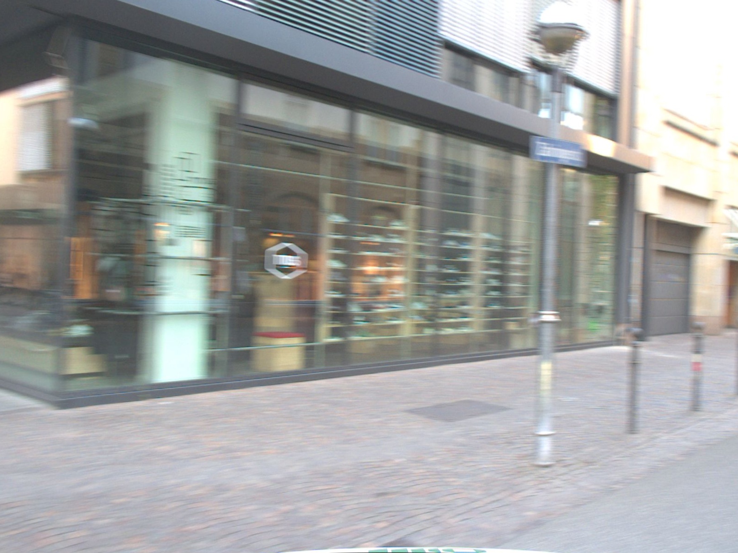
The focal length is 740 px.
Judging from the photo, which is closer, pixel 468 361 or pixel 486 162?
pixel 468 361

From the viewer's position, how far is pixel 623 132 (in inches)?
652

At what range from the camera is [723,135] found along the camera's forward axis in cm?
2205

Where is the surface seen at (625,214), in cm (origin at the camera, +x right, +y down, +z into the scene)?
(593, -136, 1707)

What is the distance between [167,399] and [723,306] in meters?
19.2

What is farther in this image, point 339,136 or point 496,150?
point 496,150

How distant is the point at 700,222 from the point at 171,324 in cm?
1826

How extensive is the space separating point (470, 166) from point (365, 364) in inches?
150

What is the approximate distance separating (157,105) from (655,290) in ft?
51.0

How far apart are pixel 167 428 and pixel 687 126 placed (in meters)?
17.7

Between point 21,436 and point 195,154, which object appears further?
point 195,154

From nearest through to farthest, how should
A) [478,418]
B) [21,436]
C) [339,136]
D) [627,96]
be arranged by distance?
[21,436]
[478,418]
[339,136]
[627,96]

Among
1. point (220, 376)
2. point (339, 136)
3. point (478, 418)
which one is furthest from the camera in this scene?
point (339, 136)

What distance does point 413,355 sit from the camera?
11570 millimetres

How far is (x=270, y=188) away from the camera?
22418 mm

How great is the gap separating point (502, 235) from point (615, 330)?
5194mm

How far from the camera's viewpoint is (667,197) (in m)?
19.6

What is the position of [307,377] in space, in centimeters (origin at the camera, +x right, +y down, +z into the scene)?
(-82, 128, 995)

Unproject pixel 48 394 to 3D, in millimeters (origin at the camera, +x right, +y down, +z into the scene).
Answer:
(-3355, 1184, 7906)

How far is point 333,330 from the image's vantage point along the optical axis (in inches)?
498

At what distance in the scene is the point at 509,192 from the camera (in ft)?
49.6

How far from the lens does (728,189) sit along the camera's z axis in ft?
73.6

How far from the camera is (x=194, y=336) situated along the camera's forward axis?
30.1 feet
